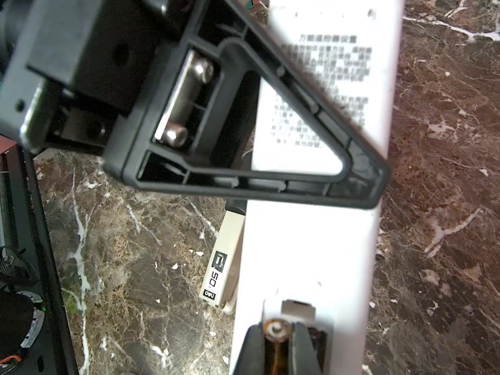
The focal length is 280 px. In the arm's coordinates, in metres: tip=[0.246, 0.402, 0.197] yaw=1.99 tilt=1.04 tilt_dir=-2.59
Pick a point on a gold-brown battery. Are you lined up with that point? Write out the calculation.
Gold-brown battery: at (275, 349)
Spot straight below the gripper: (313, 355)
Gap right in the image ≈ 0.005 m (measured parallel to the ground, though from here the point appears left of the landing spot)
Gap up in the image ≈ -0.003 m
Image right, in the arm's axes = (cos(yaw), sin(yaw)) = (cos(1.99), sin(1.99)) = (-0.407, 0.913)
Image up, in the arm's axes = (-sin(yaw), cos(yaw)) = (-0.913, -0.407)
Move = gap right · image right + gap up · image up = 0.005 · (-0.407, 0.913) + (-0.003) · (-0.913, -0.407) = (0.001, 0.006) m
Target = tip + move = (0.246, 0.402) + (0.001, 0.006) = (0.247, 0.408) m
Distance to move = √(0.001² + 0.006²) = 0.006 m
Lined up (within 0.02 m)? 0.006 < 0.02, so yes
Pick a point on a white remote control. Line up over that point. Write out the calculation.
White remote control: at (326, 88)
Spot straight below the gripper: (313, 355)
Gap right in the image ≈ 0.028 m
Gap up in the image ≈ 0.071 m
Image right, in the arm's axes = (cos(yaw), sin(yaw)) = (cos(1.99), sin(1.99)) = (-0.407, 0.913)
Image up, in the arm's axes = (-sin(yaw), cos(yaw)) = (-0.913, -0.407)
Move = gap right · image right + gap up · image up = 0.028 · (-0.407, 0.913) + 0.071 · (-0.913, -0.407) = (-0.076, -0.003) m
Target = tip + move = (0.246, 0.402) + (-0.076, -0.003) = (0.170, 0.399) m
Distance to move = √((-0.076)² + (-0.003)²) = 0.076 m
Lined up already (within 0.02 m)? 0.076 ≥ 0.02, so no
